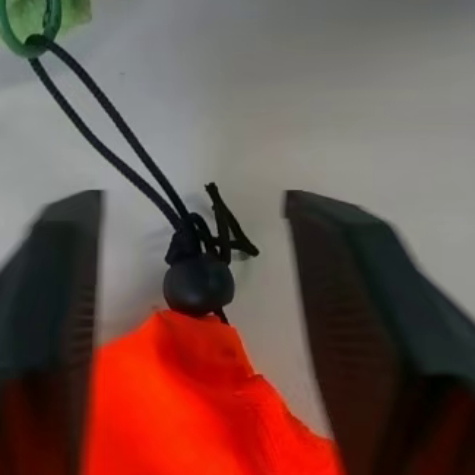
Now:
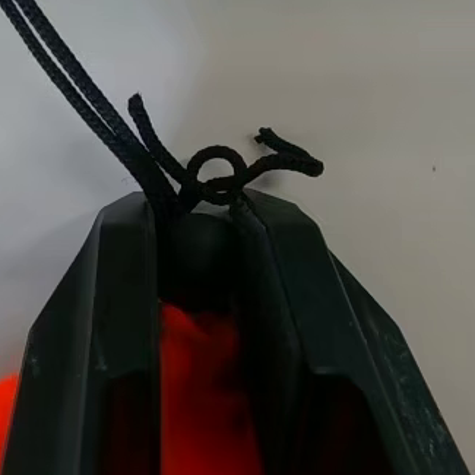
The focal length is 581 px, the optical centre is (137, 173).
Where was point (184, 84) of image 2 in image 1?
[185, 172]
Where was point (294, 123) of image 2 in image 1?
[263, 203]
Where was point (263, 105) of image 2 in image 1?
[241, 190]
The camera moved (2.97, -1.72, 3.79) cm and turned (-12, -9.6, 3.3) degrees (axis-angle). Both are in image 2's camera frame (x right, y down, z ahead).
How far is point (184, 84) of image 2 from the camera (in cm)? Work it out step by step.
In image 1: (185, 172)
Lens distortion: small
Corrected for the turn = (185, 172) rotated by (12, 9.6, -3.3) degrees = (284, 41)
Parallax in x = 284 − 184 = 100 px
Pixels from centre = 284 − 137 = 147 px
Depth = (focal length × move right − pixels from centre × move ahead) ÷ parallax = (581 × 2.97 − 147 × 3.79) ÷ 100 = (1725.57 − 557.13) ÷ 100 = 1168.44 ÷ 100 = 11.7 cm
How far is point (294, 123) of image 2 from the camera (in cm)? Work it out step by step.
In image 1: (263, 203)
Lens distortion: small
Corrected for the turn = (263, 203) rotated by (12, 9.6, -3.3) degrees = (371, 68)
Parallax in x = 371 − 294 = 77 px
Pixels from centre = 371 − 137 = 234 px
Depth = (focal length × move right − pixels from centre × move ahead) ÷ parallax = (581 × 2.97 − 234 × 3.79) ÷ 77 = (1725.57 − 886.86) ÷ 77 = 838.71 ÷ 77 = 10.9 cm
